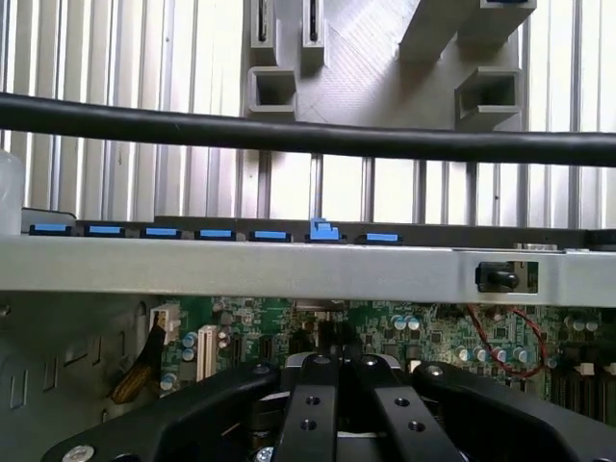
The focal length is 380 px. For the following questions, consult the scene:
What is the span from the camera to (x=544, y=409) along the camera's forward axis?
0.085m

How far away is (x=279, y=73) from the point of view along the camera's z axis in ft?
0.809

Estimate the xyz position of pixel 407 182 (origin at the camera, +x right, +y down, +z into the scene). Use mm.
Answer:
(76, -40, 288)

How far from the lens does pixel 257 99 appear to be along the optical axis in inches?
10.07

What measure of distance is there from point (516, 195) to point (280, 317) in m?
0.201

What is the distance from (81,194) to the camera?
28.5cm

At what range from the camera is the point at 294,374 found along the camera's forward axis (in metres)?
0.113

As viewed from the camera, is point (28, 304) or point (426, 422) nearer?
point (426, 422)

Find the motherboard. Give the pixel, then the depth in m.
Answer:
(433,332), 0.265 m

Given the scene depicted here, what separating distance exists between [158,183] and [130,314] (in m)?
0.101

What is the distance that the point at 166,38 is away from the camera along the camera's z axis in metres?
0.287

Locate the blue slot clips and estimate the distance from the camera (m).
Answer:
[217,233], 0.136 m

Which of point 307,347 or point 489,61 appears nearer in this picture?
point 307,347

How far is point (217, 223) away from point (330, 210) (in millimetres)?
84

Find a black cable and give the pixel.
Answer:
(308,137)

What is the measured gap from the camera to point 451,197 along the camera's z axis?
0.288 m

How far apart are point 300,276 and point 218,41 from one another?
0.245 metres

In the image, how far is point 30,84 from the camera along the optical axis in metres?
0.285

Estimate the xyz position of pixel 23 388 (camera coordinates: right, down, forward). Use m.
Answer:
(-0.112, 0.060, 0.148)

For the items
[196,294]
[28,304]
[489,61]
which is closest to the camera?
[196,294]
